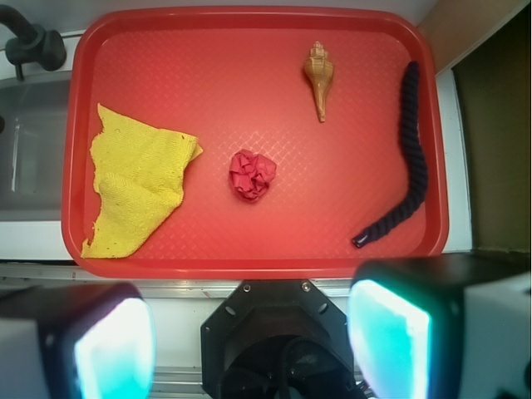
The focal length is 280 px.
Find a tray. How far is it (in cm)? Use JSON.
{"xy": [248, 267], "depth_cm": 28.0}
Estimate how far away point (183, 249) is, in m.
0.291
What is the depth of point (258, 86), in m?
0.307
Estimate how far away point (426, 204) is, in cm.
29.9
